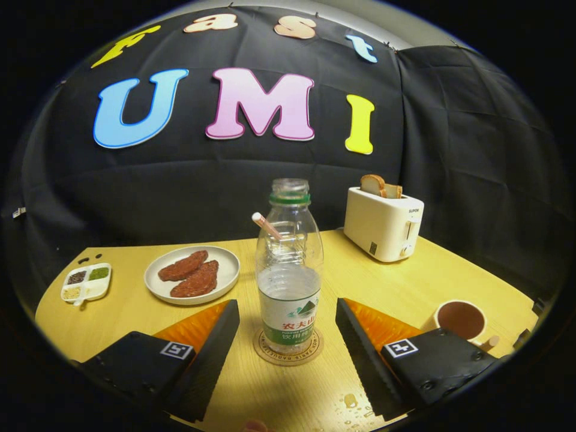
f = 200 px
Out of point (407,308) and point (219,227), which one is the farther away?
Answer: point (219,227)
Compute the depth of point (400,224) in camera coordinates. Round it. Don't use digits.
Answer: thirty-nine centimetres
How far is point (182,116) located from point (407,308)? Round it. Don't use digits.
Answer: seventy-four centimetres
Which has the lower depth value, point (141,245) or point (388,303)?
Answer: point (388,303)
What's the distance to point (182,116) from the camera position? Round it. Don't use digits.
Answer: forty-three centimetres
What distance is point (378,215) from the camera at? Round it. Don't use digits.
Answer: forty-two centimetres
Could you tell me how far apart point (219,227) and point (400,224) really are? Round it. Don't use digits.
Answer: forty-nine centimetres
